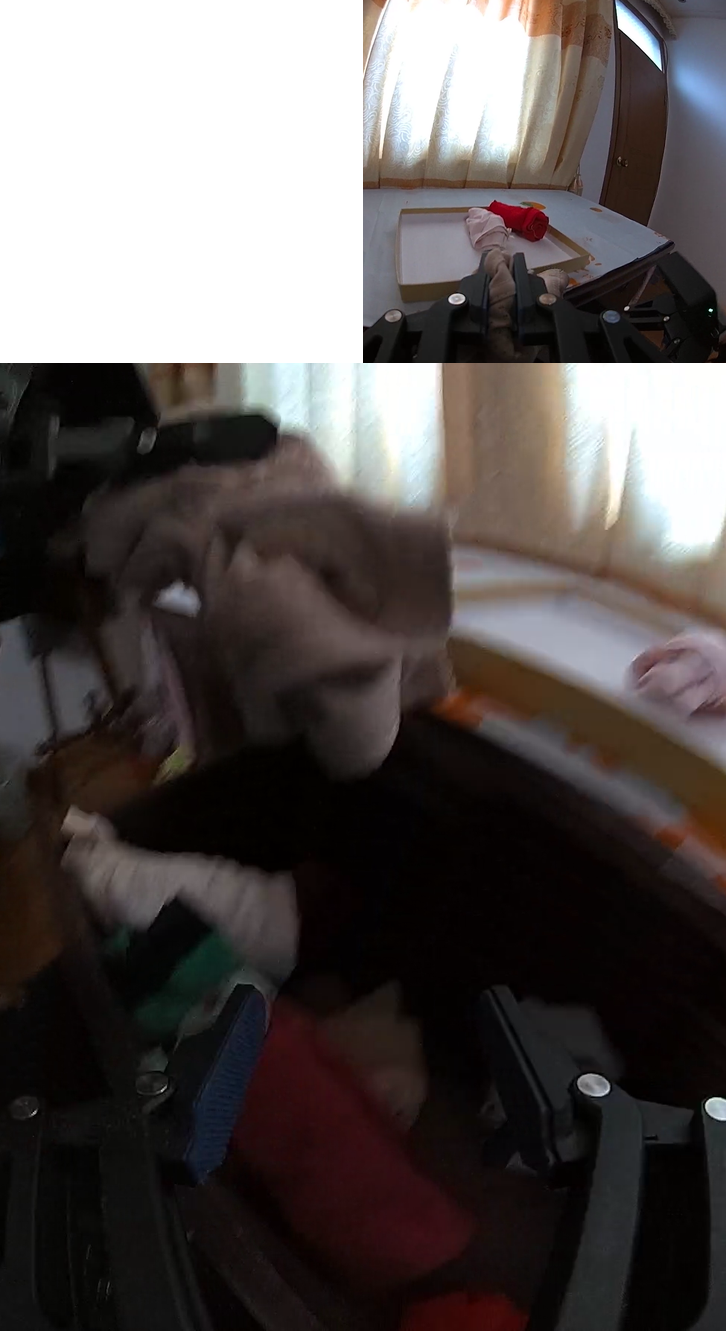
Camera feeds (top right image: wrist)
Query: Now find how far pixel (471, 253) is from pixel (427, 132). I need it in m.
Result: About 0.454 m apart.
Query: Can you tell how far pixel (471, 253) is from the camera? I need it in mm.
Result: Pixel (471, 253) sits about 307 mm away.
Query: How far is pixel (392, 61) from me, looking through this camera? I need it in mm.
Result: Roughly 428 mm from the viewpoint.
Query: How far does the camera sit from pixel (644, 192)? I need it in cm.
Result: Close to 154.2 cm.
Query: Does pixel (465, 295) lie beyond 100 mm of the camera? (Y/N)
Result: N
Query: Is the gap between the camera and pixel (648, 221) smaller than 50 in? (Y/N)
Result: N
